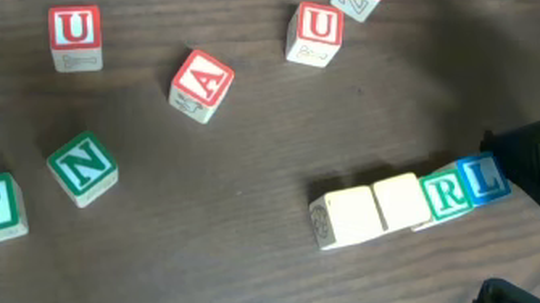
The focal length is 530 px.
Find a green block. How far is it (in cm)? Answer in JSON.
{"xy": [83, 163], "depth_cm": 28.9}
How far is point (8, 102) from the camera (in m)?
0.32
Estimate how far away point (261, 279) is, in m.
0.31
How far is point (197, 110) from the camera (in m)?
0.33
